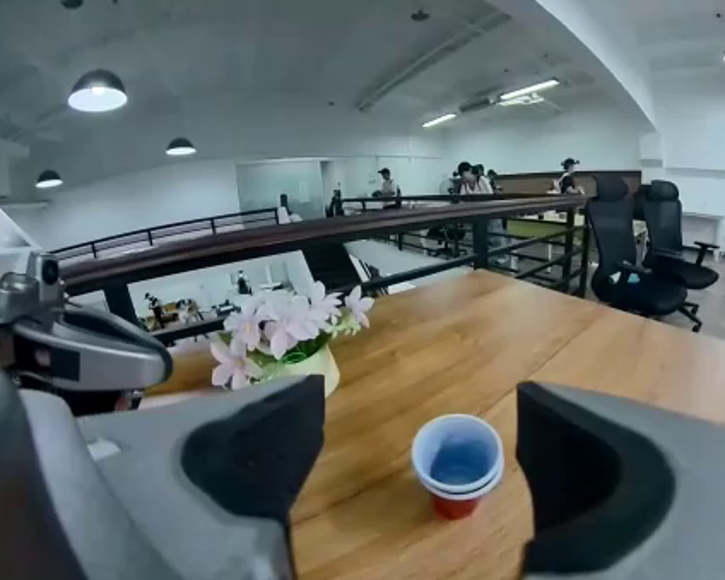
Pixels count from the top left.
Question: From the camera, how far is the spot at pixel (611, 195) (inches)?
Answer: 43.9 inches

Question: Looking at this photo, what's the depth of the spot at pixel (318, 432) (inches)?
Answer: 3.6 inches

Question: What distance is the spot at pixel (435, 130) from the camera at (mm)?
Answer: 5290 millimetres

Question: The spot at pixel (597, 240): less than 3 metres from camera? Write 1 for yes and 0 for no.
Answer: 1

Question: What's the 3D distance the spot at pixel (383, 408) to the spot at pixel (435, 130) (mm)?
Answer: 6530 millimetres

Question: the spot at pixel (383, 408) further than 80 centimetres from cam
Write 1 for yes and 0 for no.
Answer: 0

